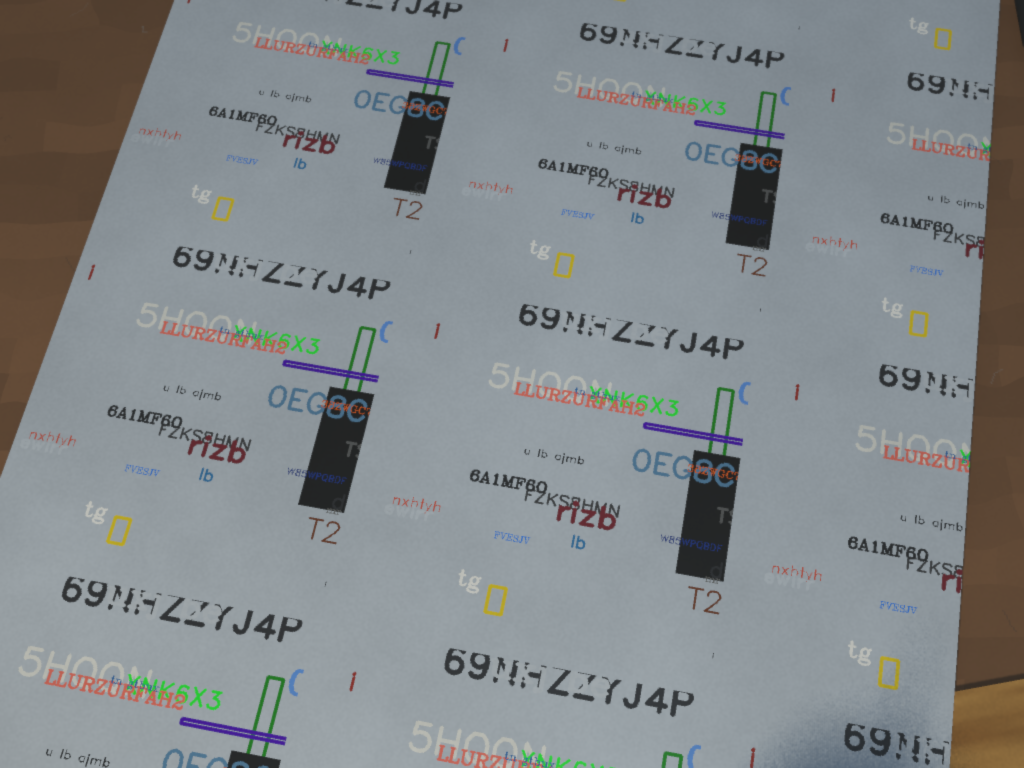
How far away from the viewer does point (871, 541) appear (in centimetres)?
32.2

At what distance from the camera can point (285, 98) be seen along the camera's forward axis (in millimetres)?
372

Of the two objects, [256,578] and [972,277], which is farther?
[972,277]

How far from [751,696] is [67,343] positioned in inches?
6.80

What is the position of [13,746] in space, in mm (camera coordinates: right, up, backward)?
(-102, -74, -304)

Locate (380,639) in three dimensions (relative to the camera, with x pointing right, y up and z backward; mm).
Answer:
(-28, -54, -313)

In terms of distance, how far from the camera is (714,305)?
0.347 metres

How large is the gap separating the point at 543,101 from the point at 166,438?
0.125 metres

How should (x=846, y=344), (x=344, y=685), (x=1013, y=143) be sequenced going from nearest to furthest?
(x=344, y=685) < (x=846, y=344) < (x=1013, y=143)

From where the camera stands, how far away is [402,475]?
32.9 centimetres

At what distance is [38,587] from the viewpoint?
318 millimetres

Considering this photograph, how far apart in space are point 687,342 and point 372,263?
0.251 feet

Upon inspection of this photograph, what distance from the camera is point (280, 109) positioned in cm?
37.1

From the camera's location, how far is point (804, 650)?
0.312 meters

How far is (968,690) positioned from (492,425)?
0.380 feet

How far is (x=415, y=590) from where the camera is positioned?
1.042 ft

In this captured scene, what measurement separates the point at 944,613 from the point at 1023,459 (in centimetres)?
4.2

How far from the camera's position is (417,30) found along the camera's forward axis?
38.1 centimetres

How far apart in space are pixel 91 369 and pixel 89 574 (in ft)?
0.161

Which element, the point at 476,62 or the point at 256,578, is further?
the point at 476,62

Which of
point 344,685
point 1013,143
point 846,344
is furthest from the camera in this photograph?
point 1013,143

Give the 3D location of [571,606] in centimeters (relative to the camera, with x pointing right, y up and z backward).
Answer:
(1.3, -4.7, -31.6)
